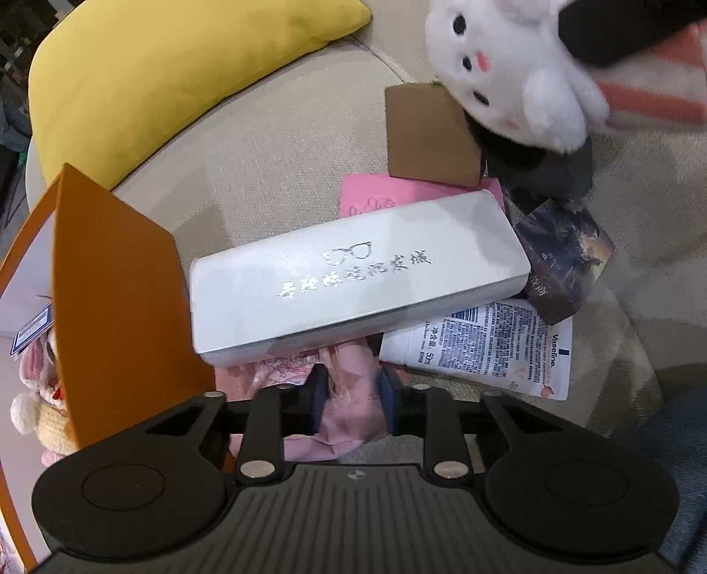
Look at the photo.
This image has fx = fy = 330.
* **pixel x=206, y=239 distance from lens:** 23 cm
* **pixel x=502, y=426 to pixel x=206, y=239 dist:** 23 cm
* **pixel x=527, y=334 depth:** 15 cm
